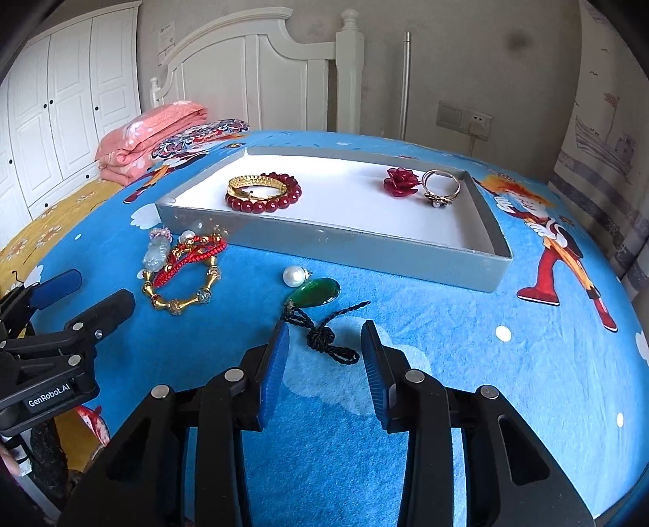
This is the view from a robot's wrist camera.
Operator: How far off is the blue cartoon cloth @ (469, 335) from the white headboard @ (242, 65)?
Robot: 1226 mm
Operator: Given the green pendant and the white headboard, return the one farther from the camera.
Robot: the white headboard
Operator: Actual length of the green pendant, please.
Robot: 33 mm
